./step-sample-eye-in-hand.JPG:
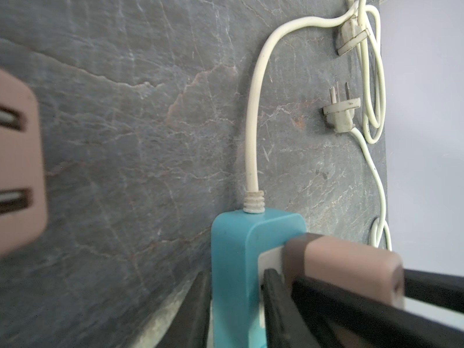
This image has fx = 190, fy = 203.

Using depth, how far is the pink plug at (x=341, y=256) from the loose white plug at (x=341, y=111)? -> About 0.147 m.
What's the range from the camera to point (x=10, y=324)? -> Looks like 0.064 m.
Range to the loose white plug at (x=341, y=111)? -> The depth is 0.185 m.
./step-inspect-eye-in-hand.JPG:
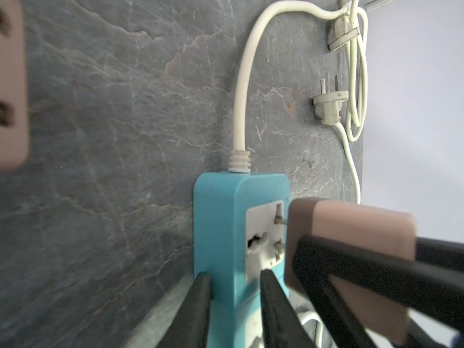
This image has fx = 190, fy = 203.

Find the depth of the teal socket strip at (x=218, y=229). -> 0.092 m or so.
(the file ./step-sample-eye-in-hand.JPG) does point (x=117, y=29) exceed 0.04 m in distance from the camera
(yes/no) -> Yes
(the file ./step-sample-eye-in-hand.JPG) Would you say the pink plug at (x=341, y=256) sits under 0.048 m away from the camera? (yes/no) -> No
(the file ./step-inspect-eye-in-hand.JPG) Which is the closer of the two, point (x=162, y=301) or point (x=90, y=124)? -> Point (x=90, y=124) is nearer the lens.
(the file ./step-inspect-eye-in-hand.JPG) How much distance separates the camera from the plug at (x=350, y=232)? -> That's 0.073 m.
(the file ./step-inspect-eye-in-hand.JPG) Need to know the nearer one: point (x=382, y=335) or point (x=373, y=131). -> point (x=382, y=335)
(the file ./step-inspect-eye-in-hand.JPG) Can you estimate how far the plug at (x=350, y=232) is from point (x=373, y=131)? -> That's roughly 0.459 m.
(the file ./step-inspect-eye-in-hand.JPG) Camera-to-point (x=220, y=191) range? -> It's about 0.091 m away.
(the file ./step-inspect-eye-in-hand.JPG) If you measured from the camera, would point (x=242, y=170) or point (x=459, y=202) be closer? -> It looks like point (x=242, y=170) is nearer.
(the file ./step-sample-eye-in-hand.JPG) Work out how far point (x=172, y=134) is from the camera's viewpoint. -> Somewhere near 0.101 m.
